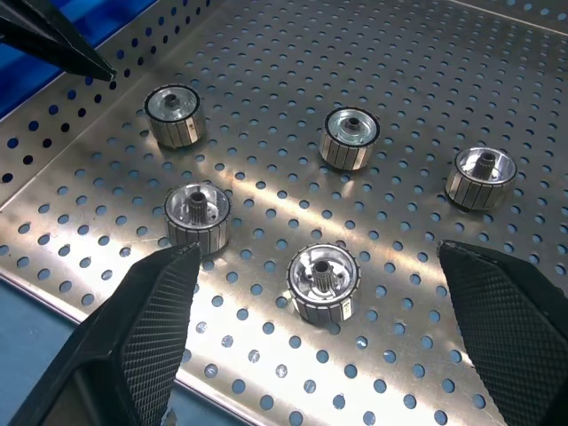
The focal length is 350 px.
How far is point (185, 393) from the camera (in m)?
0.175
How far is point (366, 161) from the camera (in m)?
0.250
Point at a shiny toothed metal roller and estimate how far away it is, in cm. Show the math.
Location: (482, 175)
Endpoints: (453, 168), (508, 190)
Size in the image = √((508 − 453)² + (190 − 168)²) = 59 px
Actual size ≈ 3.6 cm
Depth = focal length × actual size / size in the image = 350 × 3.6 / 59 = 21.4 cm
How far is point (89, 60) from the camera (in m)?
0.152
